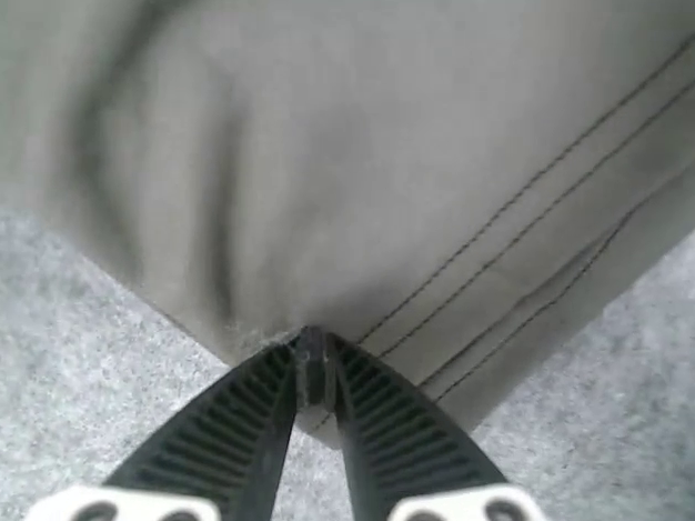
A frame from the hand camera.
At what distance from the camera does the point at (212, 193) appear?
130 mm
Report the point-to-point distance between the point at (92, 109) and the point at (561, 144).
120 mm
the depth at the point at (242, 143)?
131 mm
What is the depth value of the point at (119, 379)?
149 mm
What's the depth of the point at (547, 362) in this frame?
150 mm
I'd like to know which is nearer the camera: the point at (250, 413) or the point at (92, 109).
The point at (250, 413)
